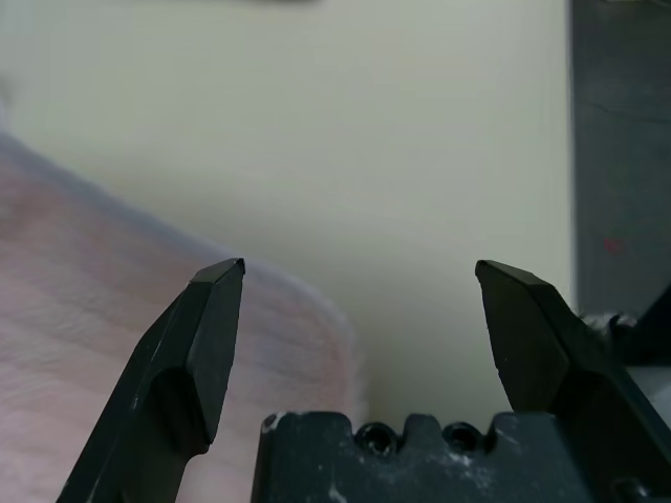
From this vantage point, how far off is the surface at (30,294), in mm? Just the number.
170
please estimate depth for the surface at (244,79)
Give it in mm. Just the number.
255
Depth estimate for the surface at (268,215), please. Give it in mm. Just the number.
200
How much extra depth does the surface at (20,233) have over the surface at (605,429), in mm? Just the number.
118
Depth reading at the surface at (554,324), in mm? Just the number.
85
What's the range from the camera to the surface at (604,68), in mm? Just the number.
1421
